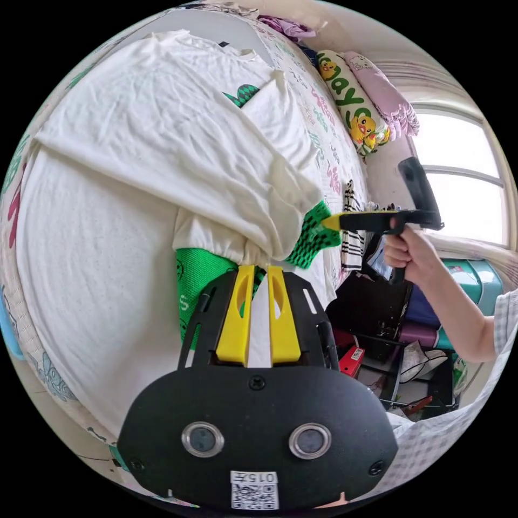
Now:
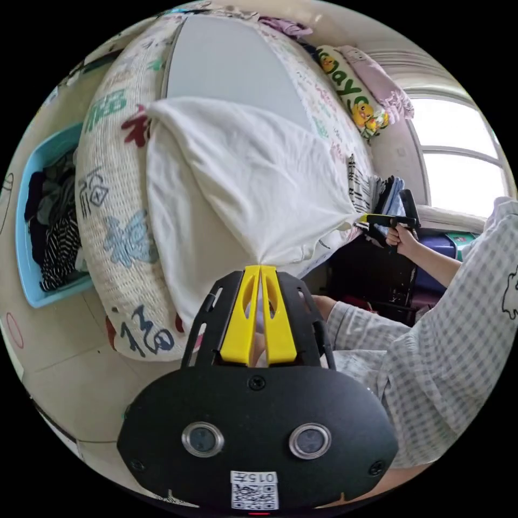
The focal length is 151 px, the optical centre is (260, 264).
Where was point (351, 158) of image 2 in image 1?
[349, 186]
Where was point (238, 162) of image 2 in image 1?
[132, 261]
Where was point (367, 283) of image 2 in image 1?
[354, 317]
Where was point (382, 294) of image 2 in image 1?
[369, 330]
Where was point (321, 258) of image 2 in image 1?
hidden
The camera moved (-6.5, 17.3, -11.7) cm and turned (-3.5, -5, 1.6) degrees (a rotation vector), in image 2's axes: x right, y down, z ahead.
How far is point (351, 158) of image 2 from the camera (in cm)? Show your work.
Same point in image 1: (349, 186)
Lens distortion: too large to triangulate
Depth ≈ 56.2 cm
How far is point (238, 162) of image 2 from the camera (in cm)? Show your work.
Same point in image 1: (132, 261)
Lens distortion: too large to triangulate
Depth ≈ 23.1 cm
